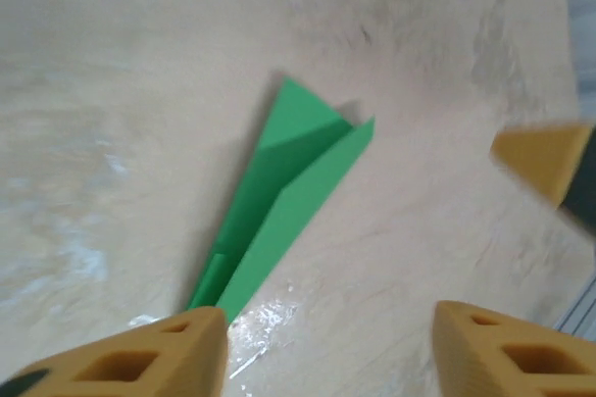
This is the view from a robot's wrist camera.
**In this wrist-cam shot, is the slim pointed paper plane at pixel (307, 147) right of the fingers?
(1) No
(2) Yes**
(1)

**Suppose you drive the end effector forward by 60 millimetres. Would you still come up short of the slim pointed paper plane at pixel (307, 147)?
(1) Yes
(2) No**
(1)

